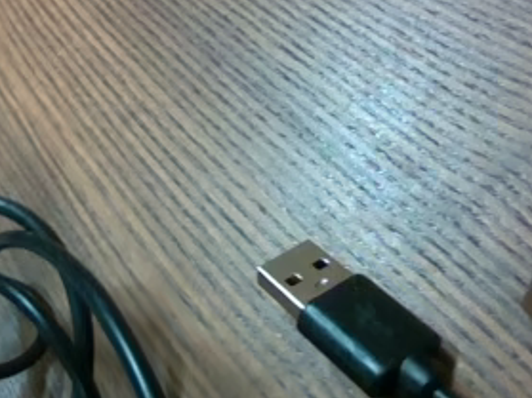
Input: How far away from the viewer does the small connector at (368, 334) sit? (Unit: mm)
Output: Along the camera's viewing axis, the small connector at (368, 334) is 99mm out.
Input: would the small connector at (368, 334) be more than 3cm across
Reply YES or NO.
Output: NO.
